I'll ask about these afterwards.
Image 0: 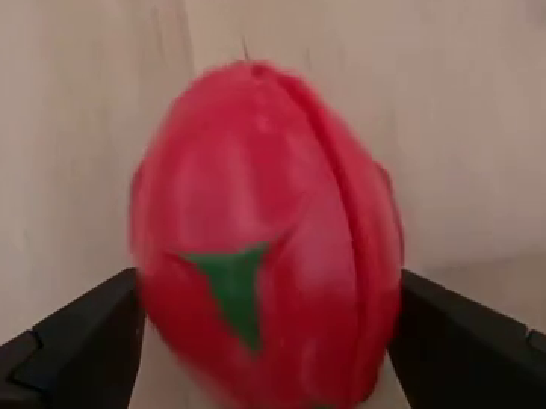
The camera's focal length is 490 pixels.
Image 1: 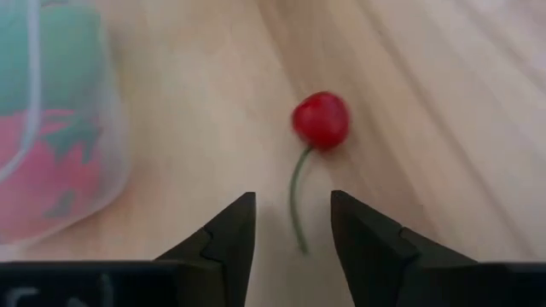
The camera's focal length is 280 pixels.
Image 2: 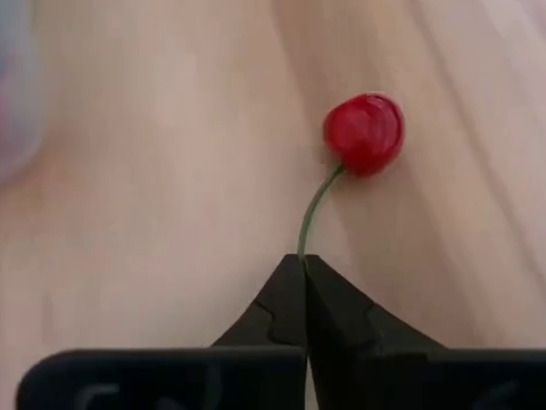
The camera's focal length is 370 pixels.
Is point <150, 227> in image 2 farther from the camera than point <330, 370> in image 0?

yes

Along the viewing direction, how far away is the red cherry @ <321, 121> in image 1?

107 millimetres

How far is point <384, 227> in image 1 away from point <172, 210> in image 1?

88 millimetres

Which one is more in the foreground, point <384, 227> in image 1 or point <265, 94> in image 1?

point <384, 227> in image 1

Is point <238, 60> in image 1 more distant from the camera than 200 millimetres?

no

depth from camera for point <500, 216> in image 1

95 millimetres

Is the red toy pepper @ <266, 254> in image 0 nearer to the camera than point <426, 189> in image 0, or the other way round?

the red toy pepper @ <266, 254> in image 0

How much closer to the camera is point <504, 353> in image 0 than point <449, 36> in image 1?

49 millimetres

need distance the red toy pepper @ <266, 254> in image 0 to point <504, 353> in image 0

36 millimetres

